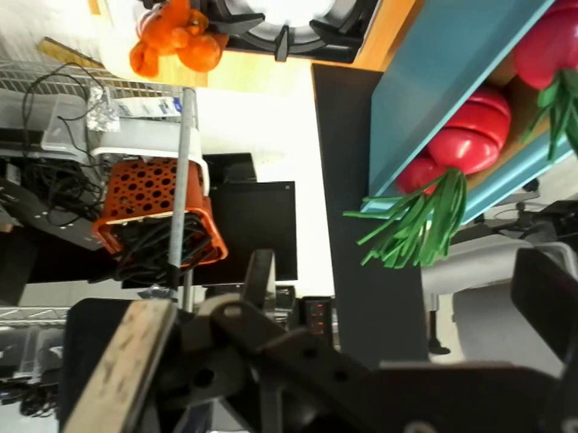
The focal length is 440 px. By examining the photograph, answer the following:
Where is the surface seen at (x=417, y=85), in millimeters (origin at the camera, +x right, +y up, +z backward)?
(89, 90, -298)

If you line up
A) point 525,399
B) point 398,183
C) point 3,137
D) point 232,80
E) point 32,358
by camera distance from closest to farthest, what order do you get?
1. point 525,399
2. point 398,183
3. point 232,80
4. point 32,358
5. point 3,137

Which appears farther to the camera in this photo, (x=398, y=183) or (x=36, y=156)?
(x=36, y=156)

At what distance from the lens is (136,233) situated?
1.07 meters

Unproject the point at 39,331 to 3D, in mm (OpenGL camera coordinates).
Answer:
(-502, -233, -935)

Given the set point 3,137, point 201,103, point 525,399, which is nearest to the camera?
point 525,399

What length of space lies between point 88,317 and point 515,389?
0.87 m

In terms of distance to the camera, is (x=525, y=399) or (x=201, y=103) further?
(x=201, y=103)

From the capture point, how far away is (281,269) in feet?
5.01

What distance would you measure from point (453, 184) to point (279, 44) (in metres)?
0.19

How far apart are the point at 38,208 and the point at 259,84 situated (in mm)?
984

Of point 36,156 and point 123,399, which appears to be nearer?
point 123,399

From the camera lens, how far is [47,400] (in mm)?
883

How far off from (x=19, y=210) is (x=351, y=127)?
1.11 m

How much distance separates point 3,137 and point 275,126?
0.73m

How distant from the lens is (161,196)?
1.13 metres

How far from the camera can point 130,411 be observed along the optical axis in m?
0.08

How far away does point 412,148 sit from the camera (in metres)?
0.28

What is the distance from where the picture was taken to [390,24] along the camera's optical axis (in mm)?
384

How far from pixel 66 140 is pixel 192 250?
40.3 centimetres

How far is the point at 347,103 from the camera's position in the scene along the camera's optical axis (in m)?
0.42

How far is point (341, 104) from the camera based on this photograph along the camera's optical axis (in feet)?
1.37

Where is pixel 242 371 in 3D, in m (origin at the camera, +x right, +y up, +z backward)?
(-0.010, -0.035, -0.102)
